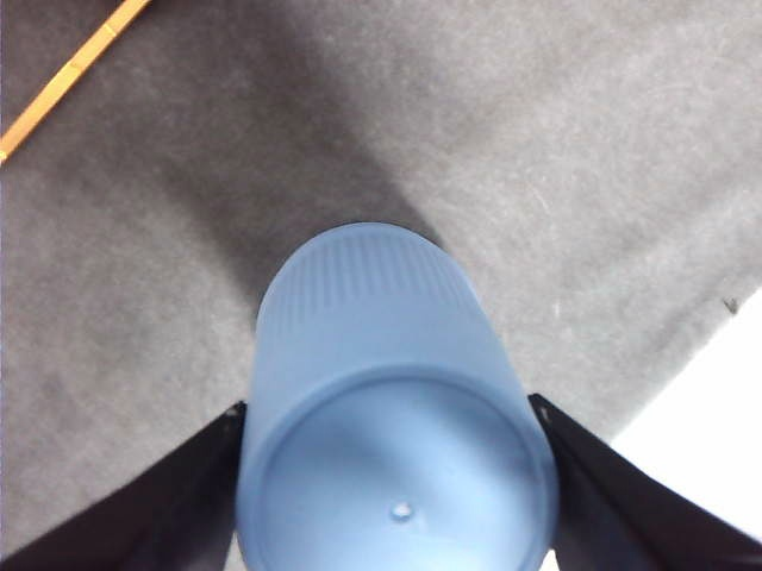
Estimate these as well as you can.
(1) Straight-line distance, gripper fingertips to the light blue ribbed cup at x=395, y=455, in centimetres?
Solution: Something like 3.1 cm.
